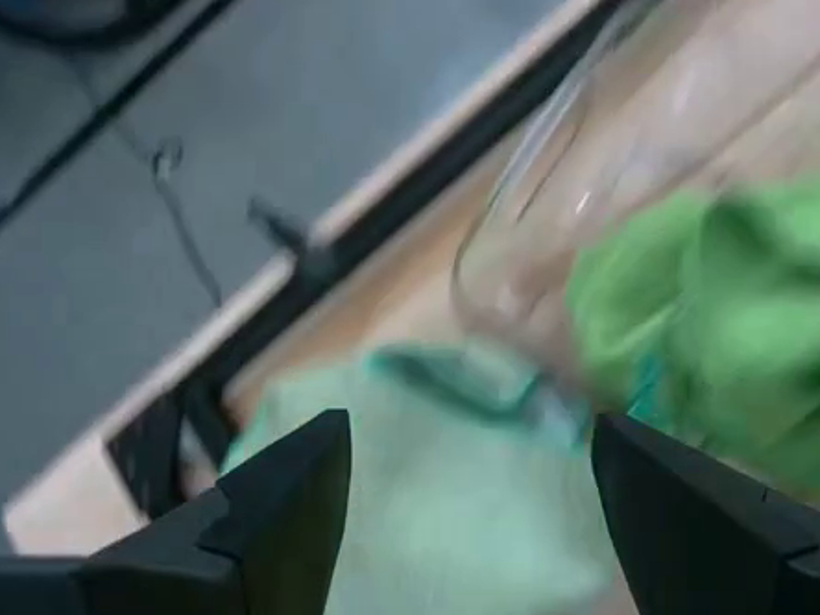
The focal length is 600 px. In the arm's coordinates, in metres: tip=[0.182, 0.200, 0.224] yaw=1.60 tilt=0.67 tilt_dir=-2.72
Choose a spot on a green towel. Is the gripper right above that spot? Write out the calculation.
Green towel: at (804, 296)
Going straight down, the gripper lands at: (560, 474)
Gap right in the picture ≈ 0.094 m
Gap up in the picture ≈ 0.060 m
Picture right, in the arm's axes = (cos(yaw), sin(yaw)) = (cos(1.60), sin(1.60)) = (-0.029, 1.000)
Picture up, in the arm's axes = (-sin(yaw), cos(yaw)) = (-1.000, -0.029)
Move = gap right × picture right + gap up × picture up = 0.094 × (-0.029, 1.000) + 0.060 × (-1.000, -0.029) = (-0.063, 0.092) m
New position = tip + move = (0.182, 0.200) + (-0.063, 0.092) = (0.119, 0.292) m
Distance to move = √((-0.063)² + 0.092²) = 0.112 m
Lined up (within 0.02 m)? 0.112 ≥ 0.02, so no
